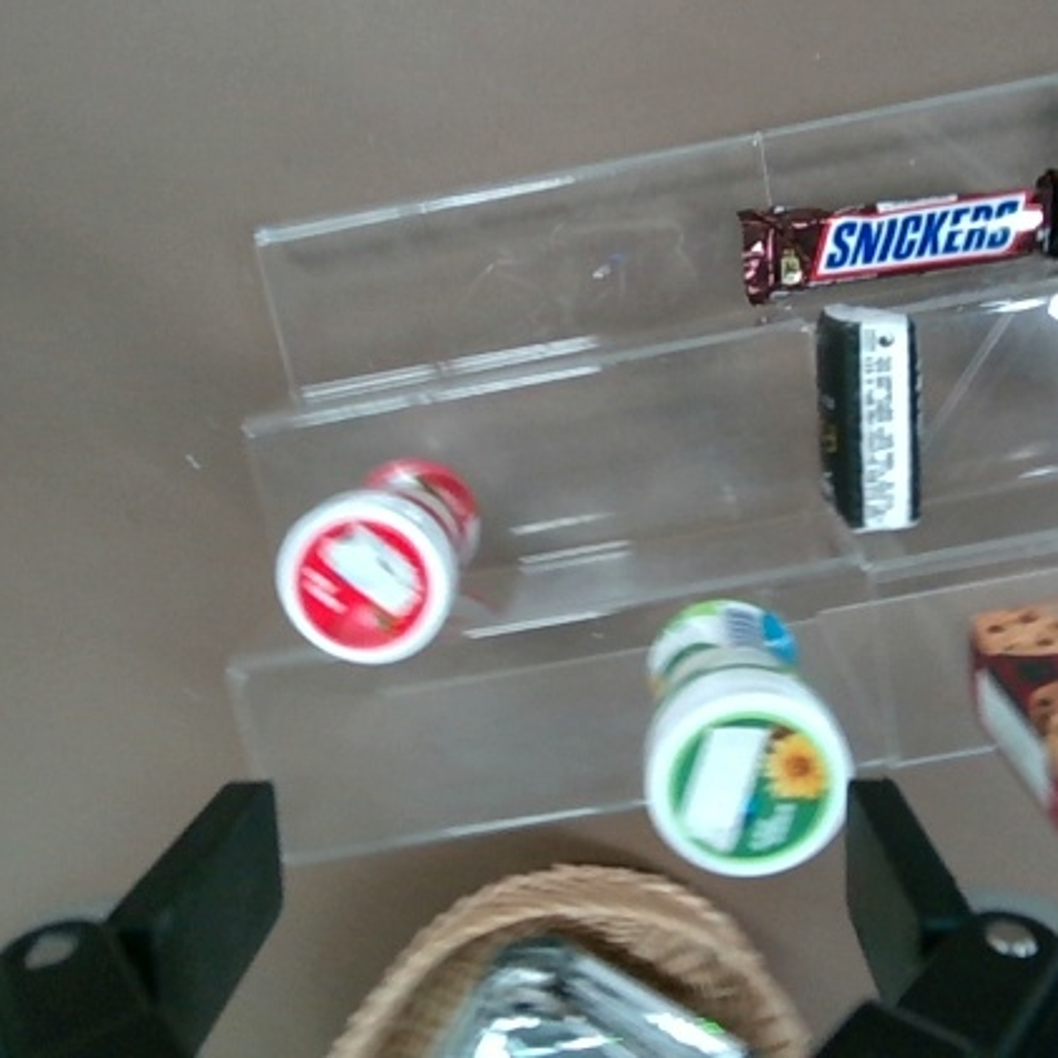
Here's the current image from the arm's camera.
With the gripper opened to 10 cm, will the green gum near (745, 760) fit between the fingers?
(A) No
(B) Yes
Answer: B
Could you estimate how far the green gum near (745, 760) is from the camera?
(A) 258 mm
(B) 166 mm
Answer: A
